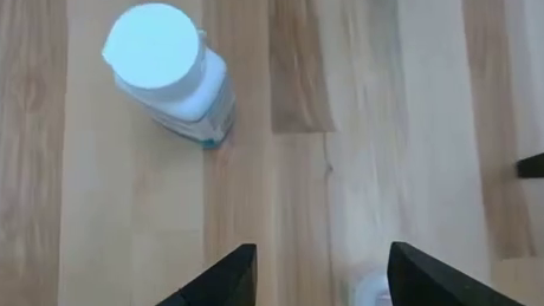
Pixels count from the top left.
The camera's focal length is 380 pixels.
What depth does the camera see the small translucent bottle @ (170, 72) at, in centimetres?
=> About 16.1 centimetres.
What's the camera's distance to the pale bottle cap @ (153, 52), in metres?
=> 0.162 metres or so.
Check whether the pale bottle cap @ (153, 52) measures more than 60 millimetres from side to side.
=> nope
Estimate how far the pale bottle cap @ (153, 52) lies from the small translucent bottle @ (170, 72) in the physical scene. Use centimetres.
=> approx 1.2 centimetres
